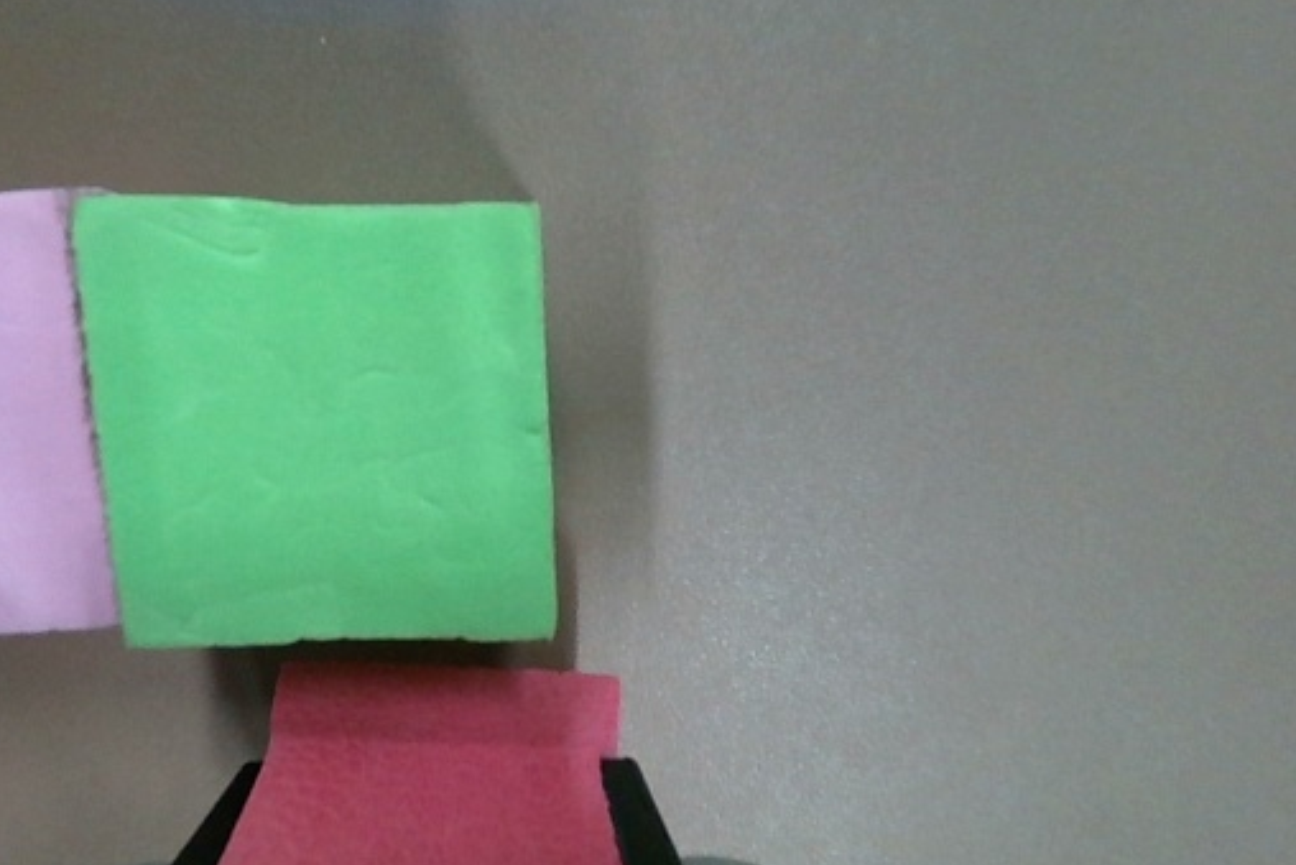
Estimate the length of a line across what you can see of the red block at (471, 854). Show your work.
Physical size ≈ 4.8 cm
Opposite edges: (223, 854), (621, 854)
Size in the image = 621 − 223 = 398 px
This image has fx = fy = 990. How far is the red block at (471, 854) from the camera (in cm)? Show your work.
Depth = focal length × physical size ÷ size in the image = 990 × 4.8 ÷ 398 = 11.9 cm
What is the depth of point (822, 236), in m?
0.183
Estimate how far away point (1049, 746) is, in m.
0.200
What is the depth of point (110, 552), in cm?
13.2
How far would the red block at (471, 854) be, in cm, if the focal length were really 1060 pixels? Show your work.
Depth = focal length × physical size ÷ size in the image = 1060 × 4.8 ÷ 398 = 12.8 cm
